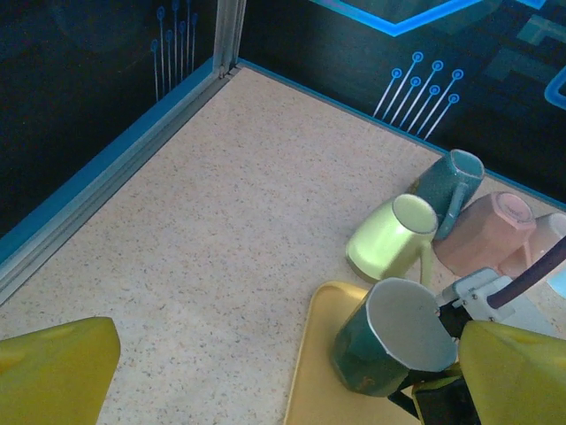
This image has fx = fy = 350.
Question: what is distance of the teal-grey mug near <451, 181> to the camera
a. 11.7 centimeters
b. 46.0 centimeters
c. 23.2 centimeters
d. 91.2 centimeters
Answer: b

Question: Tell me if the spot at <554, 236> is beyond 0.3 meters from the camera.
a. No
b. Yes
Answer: b

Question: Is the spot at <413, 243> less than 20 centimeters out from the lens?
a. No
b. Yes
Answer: a

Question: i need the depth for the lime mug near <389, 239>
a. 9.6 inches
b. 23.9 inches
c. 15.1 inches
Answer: c

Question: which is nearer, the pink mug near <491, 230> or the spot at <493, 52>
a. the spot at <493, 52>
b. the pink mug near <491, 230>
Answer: b

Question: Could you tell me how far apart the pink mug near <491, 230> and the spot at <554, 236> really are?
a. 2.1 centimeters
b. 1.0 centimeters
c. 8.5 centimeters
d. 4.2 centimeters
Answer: c

